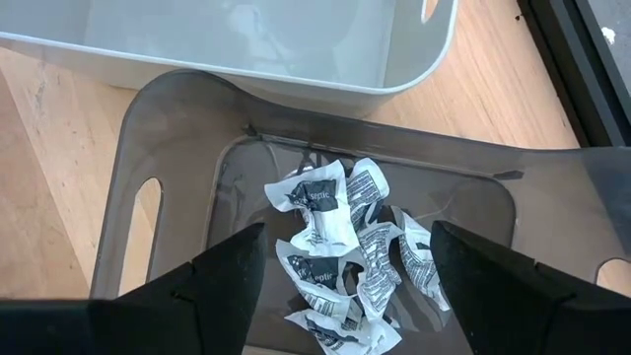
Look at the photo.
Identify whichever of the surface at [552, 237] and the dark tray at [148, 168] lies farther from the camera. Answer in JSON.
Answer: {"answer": "surface at [552, 237]"}
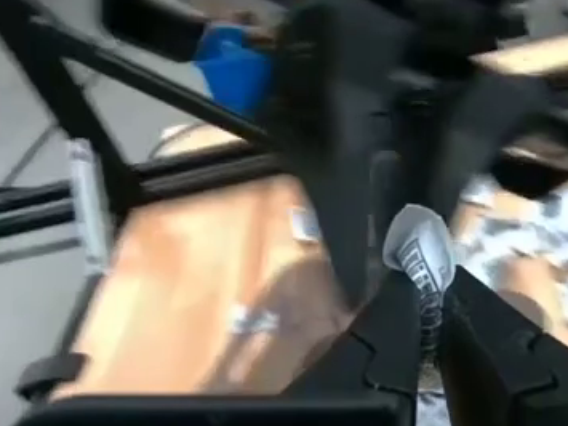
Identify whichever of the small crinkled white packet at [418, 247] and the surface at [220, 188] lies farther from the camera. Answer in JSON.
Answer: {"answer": "surface at [220, 188]"}
